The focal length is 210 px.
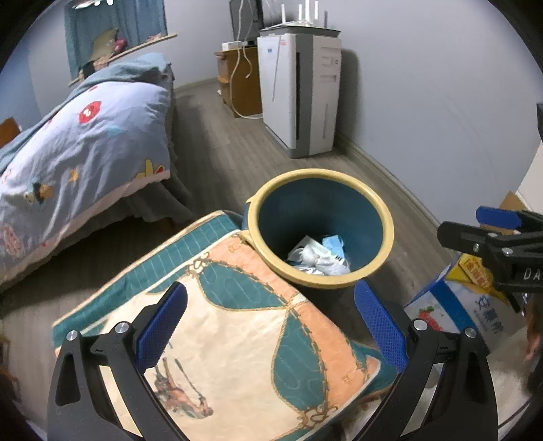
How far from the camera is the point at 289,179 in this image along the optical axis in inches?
16.62

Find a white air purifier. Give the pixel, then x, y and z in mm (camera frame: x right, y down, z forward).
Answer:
(305, 92), at (133, -516, 691)

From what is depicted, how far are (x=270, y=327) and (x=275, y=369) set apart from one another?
0.062 metres

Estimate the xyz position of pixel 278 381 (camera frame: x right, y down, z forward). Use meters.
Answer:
(0.008, 0.204, 0.215)

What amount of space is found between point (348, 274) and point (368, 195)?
18.9 cm

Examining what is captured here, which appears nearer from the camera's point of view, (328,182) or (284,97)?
(328,182)

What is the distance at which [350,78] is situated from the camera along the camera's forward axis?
27.20 inches

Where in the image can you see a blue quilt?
[85, 142]

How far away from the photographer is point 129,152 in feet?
1.155

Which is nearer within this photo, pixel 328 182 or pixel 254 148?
pixel 328 182

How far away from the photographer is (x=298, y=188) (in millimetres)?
440

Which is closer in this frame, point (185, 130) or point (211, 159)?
point (211, 159)

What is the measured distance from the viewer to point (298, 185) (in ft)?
1.432

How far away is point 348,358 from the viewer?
22.5 centimetres

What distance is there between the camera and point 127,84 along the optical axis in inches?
14.62

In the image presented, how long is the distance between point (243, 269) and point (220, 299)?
6.0 cm

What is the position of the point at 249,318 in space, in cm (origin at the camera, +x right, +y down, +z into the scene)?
(-3.2, 13.3, 27.4)

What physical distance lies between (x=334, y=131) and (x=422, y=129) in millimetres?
460

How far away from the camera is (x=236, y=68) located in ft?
3.319
